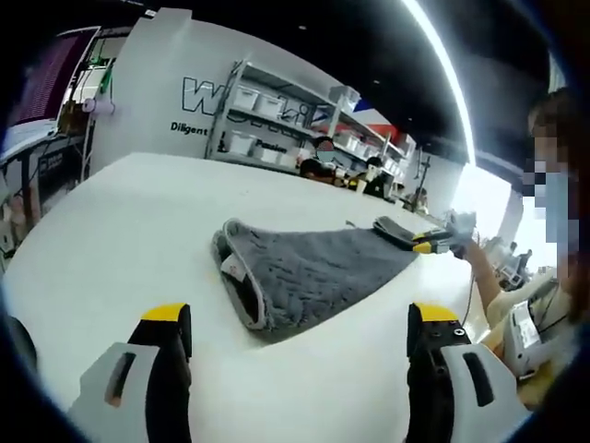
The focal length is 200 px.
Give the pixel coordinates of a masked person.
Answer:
[558,212]

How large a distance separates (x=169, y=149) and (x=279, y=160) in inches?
60.33

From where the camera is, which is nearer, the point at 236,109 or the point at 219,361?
the point at 219,361

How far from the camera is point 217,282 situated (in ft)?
0.61

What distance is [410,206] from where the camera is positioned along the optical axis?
2.11 meters

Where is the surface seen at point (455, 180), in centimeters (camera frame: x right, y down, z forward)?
(479.0, -124.8, 441.6)

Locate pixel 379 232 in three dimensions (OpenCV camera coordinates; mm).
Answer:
(230, 30, 523)

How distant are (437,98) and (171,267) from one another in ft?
13.36

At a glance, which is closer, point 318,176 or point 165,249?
point 165,249

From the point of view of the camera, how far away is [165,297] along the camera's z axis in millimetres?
138

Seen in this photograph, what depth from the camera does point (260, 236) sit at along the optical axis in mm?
271

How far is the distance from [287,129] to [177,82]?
187.1 centimetres

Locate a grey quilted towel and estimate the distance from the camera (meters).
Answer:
[309,269], 0.242 meters

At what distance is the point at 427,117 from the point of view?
3225mm

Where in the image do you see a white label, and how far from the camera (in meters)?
(232,269), 0.181 meters

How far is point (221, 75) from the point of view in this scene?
6.389ft

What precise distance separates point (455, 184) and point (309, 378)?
6.54m

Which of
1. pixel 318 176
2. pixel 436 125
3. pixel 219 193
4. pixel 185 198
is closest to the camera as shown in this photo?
pixel 185 198

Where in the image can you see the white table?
(110, 231)

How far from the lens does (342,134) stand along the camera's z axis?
119.20 inches

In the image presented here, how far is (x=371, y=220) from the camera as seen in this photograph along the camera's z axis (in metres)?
0.73
